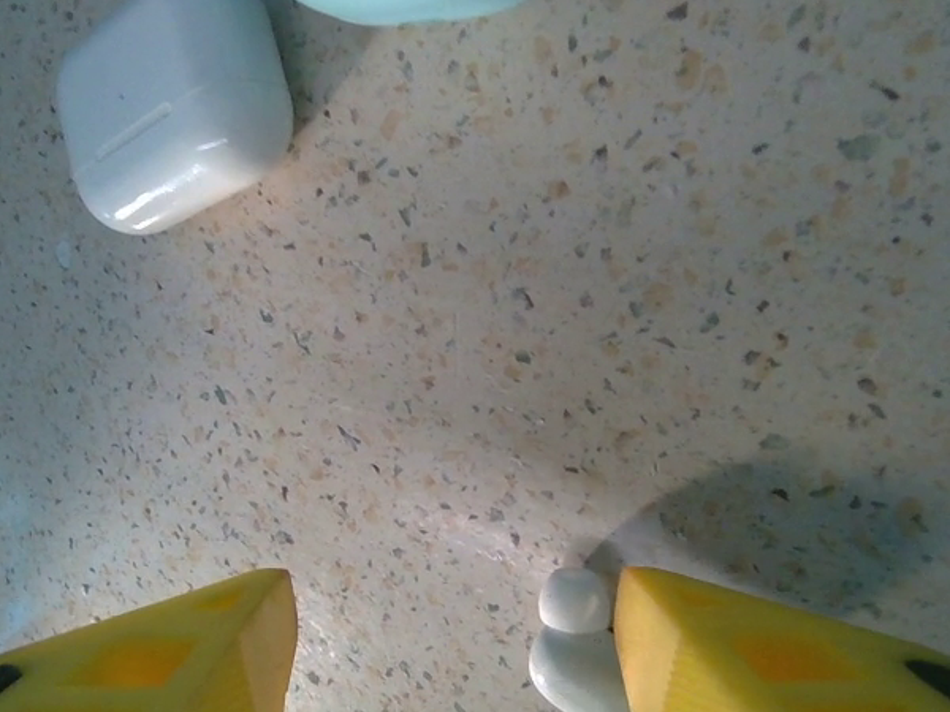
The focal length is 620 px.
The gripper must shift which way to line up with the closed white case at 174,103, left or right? left
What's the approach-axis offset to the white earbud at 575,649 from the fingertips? 0.5 centimeters
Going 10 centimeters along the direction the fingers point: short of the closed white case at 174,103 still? no
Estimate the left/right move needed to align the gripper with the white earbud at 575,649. 2.1 centimeters to the right
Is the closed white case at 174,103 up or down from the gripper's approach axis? up
